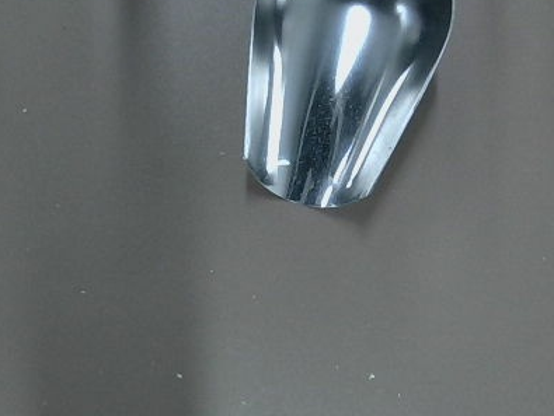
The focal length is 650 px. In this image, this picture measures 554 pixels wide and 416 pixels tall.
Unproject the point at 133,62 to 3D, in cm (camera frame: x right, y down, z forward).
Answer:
(-7.8, -8.0, 35.7)

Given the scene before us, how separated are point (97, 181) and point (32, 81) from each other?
65 millimetres

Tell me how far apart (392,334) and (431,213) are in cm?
6.9

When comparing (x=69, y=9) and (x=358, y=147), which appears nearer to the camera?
(x=358, y=147)

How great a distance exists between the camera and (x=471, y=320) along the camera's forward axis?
1.139ft

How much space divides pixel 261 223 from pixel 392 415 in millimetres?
125

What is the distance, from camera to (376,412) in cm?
34.4

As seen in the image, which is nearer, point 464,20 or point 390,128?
point 390,128

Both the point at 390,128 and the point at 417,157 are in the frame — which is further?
the point at 417,157

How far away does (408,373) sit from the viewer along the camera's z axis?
34.5 centimetres

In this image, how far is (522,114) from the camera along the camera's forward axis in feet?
1.163

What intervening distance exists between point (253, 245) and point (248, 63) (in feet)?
0.328

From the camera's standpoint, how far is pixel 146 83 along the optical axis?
357 mm

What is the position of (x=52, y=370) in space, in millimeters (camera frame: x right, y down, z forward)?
(-120, 87, 346)

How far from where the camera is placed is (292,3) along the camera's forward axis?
12.77 inches

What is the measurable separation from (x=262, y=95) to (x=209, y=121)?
0.040m

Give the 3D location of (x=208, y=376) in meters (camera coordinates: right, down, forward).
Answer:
(-0.037, 0.090, 0.345)

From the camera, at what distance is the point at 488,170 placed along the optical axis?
352 millimetres

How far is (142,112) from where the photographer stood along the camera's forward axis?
0.355 meters

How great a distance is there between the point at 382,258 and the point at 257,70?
4.69 inches

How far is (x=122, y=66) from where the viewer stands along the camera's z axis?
357 mm
